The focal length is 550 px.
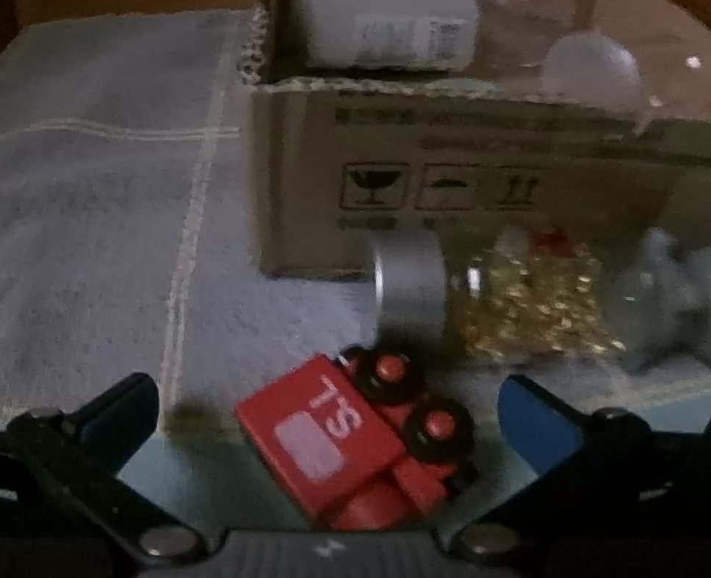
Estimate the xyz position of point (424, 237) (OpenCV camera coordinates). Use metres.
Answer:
(0.020, -0.015, 0.158)

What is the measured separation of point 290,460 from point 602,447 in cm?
7.3

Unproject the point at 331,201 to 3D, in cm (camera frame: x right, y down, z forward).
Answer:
(-0.7, -2.6, 16.4)

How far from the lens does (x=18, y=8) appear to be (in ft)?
1.61

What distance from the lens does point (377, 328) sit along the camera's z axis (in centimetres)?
15.3

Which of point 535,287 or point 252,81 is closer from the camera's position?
point 252,81

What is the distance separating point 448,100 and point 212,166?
12.3cm

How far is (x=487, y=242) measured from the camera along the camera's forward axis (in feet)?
0.61

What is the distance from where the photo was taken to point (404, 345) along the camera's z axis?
0.513ft

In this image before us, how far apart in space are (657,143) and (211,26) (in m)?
0.28

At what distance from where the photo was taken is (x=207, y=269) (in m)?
0.19

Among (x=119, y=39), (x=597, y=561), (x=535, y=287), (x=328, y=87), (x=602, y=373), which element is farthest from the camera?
(x=119, y=39)

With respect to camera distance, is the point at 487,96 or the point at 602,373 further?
the point at 602,373

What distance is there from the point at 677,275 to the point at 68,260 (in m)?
0.22

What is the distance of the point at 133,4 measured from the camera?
1.106 feet

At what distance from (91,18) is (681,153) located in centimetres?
36.4

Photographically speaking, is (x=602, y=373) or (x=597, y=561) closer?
(x=597, y=561)

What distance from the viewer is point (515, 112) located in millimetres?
145

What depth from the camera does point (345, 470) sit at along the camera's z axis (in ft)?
0.42

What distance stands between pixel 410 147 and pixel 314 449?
8.6 centimetres

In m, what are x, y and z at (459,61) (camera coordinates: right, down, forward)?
(0.052, -0.110, 0.247)

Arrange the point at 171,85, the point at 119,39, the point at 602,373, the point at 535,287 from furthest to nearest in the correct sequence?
the point at 119,39 > the point at 171,85 > the point at 602,373 > the point at 535,287

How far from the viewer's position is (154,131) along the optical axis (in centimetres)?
23.8
